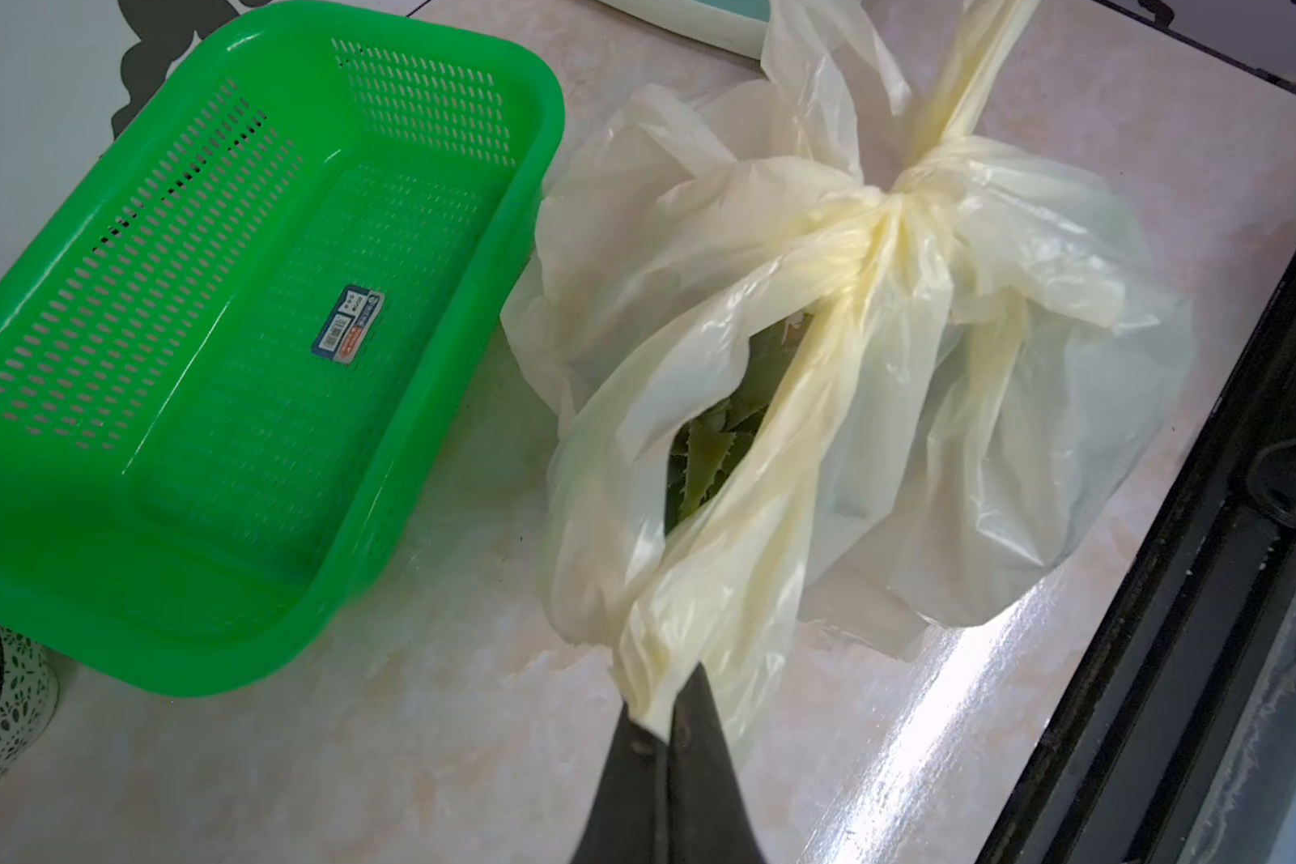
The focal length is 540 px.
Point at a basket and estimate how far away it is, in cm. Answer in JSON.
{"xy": [147, 468], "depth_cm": 35.8}
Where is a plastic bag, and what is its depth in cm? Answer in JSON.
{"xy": [984, 377], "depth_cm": 13.3}
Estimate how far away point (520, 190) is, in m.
0.319
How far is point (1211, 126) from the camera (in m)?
0.429
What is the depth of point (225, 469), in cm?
35.7
